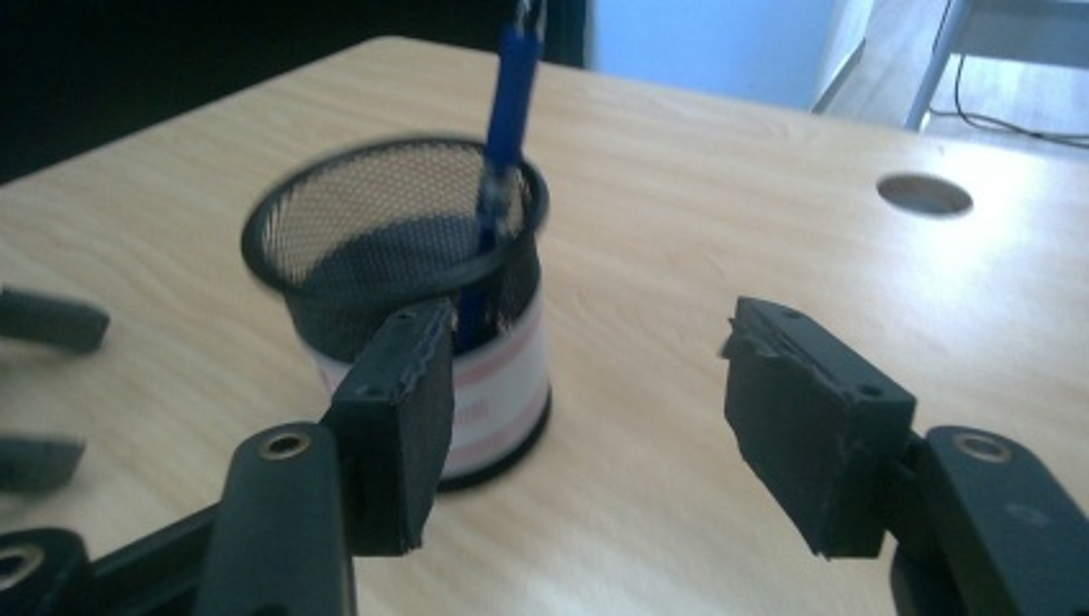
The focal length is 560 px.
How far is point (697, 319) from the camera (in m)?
0.26
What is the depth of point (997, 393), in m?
0.22
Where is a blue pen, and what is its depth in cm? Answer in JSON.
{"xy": [522, 34], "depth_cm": 15.3}
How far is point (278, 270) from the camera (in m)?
0.15
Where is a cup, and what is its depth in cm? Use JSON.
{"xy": [360, 232], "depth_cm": 19.9}
